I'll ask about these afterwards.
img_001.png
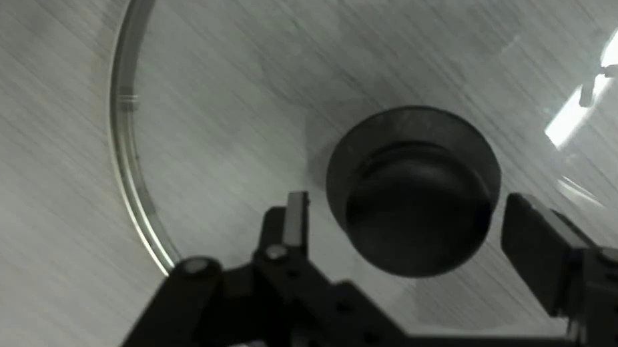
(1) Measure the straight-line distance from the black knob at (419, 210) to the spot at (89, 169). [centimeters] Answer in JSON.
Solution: {"estimate_cm": 15.6}
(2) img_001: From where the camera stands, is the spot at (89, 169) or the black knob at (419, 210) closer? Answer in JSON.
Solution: {"estimate": "black knob at (419, 210)"}
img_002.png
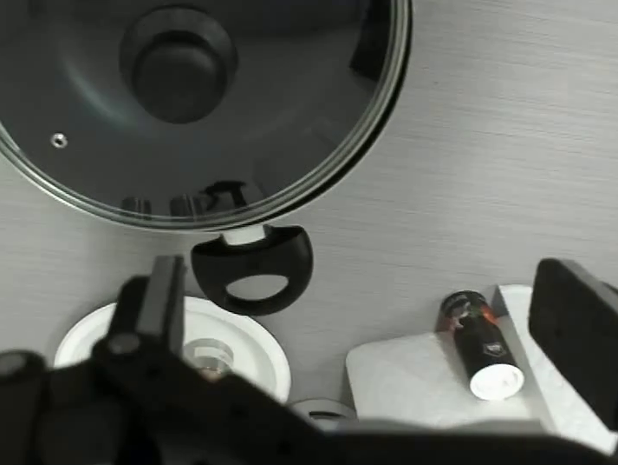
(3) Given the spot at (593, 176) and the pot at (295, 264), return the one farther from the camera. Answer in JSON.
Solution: {"estimate": "spot at (593, 176)"}
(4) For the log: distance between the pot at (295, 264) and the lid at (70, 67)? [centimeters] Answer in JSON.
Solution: {"estimate_cm": 20.4}
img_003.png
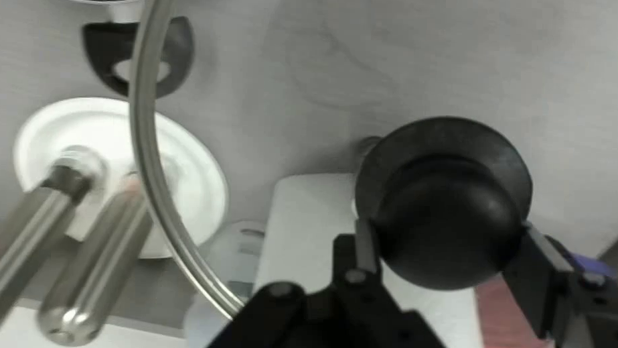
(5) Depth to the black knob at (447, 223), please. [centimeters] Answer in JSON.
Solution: {"estimate_cm": 15.1}
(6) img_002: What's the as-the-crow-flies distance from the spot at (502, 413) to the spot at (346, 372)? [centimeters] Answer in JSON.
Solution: {"estimate_cm": 17.2}
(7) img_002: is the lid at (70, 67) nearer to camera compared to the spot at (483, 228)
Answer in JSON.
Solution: {"estimate": true}
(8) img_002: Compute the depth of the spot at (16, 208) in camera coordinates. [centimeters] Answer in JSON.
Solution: {"estimate_cm": 51.8}
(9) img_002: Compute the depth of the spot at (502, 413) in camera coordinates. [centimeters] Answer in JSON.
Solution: {"estimate_cm": 53.6}
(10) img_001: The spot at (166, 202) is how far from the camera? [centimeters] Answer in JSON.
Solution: {"estimate_cm": 23.0}
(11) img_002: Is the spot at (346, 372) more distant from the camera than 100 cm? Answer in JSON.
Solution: {"estimate": false}
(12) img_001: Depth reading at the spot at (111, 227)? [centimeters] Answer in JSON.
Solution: {"estimate_cm": 24.1}
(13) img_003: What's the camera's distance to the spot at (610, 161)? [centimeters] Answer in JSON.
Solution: {"estimate_cm": 50.3}
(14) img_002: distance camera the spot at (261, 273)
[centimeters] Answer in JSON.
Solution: {"estimate_cm": 41.6}
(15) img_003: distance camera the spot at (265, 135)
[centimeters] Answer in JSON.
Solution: {"estimate_cm": 53.7}
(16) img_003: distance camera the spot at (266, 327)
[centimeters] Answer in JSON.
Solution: {"estimate_cm": 10.5}
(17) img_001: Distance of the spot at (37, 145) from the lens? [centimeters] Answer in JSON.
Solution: {"estimate_cm": 22.8}
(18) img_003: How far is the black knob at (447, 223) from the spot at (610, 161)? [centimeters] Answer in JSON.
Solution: {"estimate_cm": 45.1}
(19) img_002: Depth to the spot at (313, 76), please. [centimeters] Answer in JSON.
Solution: {"estimate_cm": 42.3}
